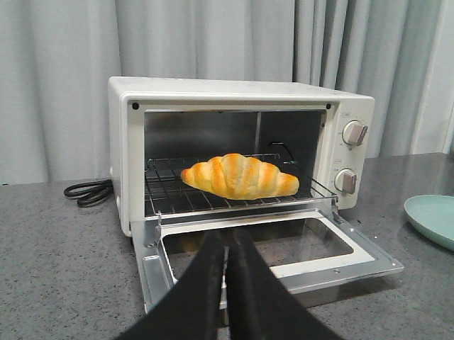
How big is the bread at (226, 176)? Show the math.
Actual span ≈ 15.5 cm
Edges: (181, 176), (294, 176)
Span in pixels = 294 − 181 = 113 px
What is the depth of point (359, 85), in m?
0.917
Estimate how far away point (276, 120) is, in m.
0.662
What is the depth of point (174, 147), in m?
0.676
